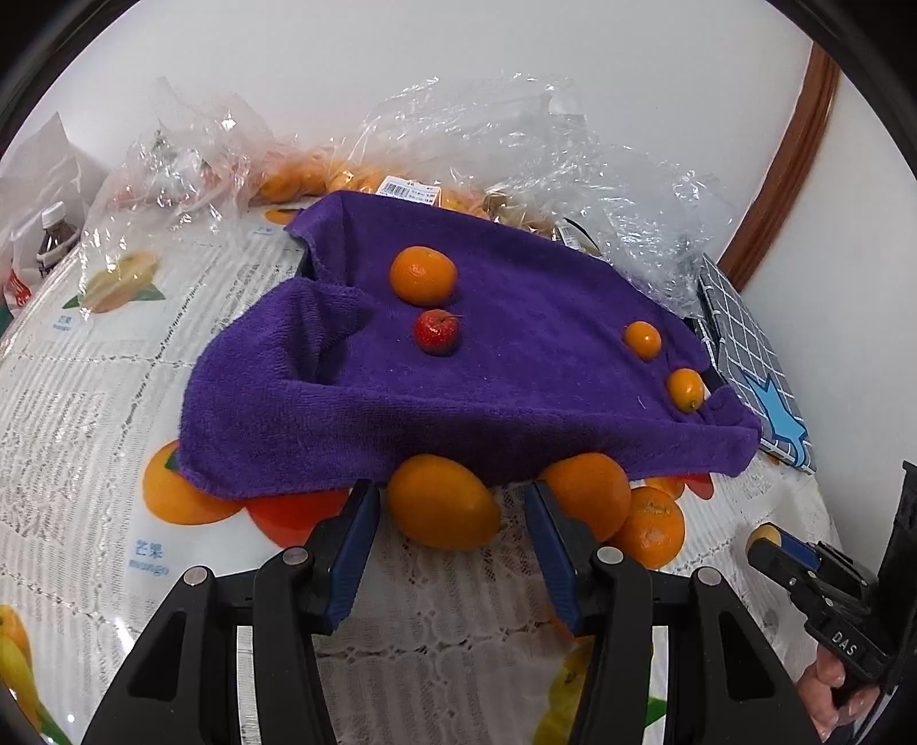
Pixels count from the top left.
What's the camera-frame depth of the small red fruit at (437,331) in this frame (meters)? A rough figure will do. 0.18 m
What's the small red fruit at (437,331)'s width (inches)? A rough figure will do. 1 in
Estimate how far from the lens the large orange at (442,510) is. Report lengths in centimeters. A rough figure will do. 11 cm
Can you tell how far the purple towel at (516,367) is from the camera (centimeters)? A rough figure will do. 20 cm
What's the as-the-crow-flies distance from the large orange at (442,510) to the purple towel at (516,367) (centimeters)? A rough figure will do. 11 cm
